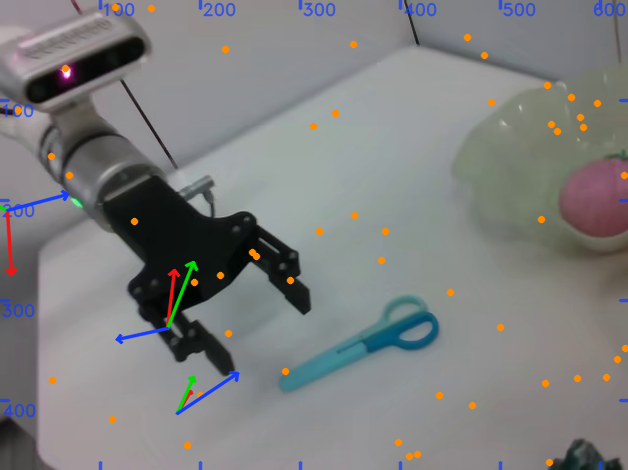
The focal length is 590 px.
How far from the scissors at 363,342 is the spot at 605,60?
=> About 35.4 cm
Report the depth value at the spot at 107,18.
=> About 34.3 cm
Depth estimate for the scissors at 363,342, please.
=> About 43.3 cm
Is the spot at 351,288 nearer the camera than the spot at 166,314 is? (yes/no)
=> No
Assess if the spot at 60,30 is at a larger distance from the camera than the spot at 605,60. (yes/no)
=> No
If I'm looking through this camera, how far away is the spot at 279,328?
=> About 48.8 cm
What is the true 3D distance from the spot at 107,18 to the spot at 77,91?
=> About 4.5 cm
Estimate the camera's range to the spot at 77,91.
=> About 34.0 cm
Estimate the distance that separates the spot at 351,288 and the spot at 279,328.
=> About 6.8 cm
